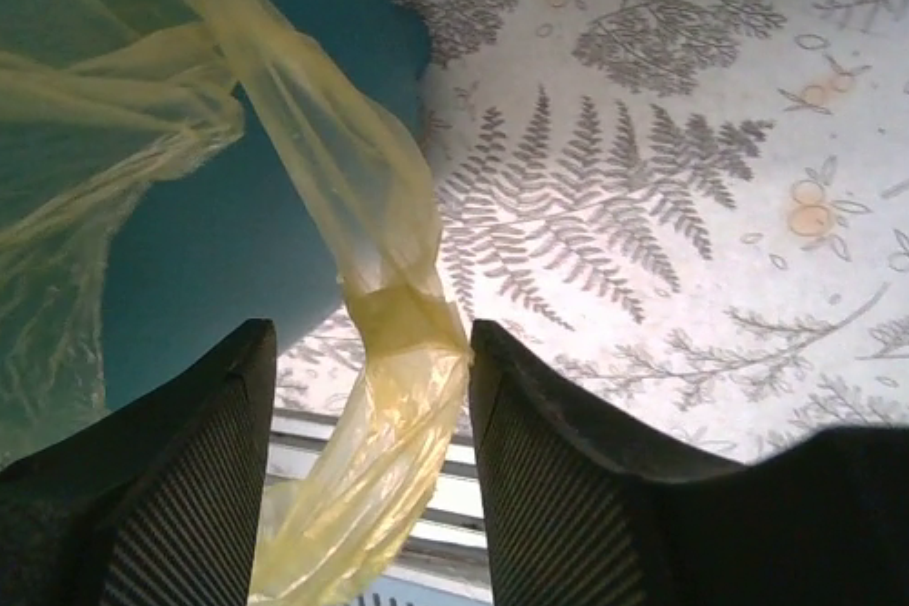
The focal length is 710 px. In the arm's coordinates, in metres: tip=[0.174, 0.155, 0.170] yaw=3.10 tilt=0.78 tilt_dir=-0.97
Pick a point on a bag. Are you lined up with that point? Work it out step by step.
Bag: at (393, 344)
Going straight down, the gripper lands at: (374, 325)
Error right in the picture ≈ 0.005 m
Error up in the picture ≈ -0.003 m
Picture right, in the arm's axes = (cos(yaw), sin(yaw)) = (cos(3.10), sin(3.10)) = (-0.999, 0.042)
Picture up, in the arm's axes = (-sin(yaw), cos(yaw)) = (-0.042, -0.999)
Move = error right * picture right + error up * picture up = 0.005 * (-0.999, 0.042) + (-0.003) * (-0.042, -0.999) = (-0.005, 0.003) m
Goal = tip + move = (0.174, 0.155) + (-0.005, 0.003) = (0.169, 0.158) m
Length of the move = sqrt((-0.005)^2 + 0.003^2) = 0.006 m
Lined up (within 0.02 m)? 0.006 < 0.02, so yes
